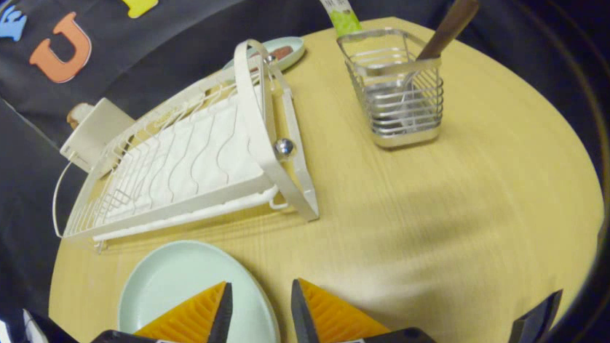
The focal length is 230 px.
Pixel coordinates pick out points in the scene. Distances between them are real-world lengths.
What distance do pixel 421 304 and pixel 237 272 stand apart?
0.490 feet

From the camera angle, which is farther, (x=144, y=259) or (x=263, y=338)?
(x=144, y=259)

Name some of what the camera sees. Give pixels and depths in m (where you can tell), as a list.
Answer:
- wire basket [395, 91]
- pale green plate [177, 288]: 0.183 m
- spoon [450, 22]
- dish rack [199, 157]: 0.314 m

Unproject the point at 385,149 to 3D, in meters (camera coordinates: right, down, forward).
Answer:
(0.081, -0.026, 0.224)

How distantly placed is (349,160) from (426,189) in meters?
0.082

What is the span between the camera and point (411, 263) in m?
0.147

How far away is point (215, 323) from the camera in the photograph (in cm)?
7.8

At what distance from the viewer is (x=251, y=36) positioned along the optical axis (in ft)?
1.989

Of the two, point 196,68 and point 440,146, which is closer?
point 440,146

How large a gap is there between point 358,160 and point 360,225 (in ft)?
0.247

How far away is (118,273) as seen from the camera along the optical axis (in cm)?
23.2

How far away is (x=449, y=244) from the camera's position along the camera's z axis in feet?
0.477

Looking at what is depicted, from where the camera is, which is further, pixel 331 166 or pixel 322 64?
pixel 322 64

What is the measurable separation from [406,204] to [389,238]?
0.117 feet

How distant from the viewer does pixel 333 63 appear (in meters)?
0.372

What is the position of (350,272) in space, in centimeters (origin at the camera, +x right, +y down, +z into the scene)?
(3.7, 8.5, 15.9)

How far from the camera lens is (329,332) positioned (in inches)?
3.00

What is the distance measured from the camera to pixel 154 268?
200 millimetres
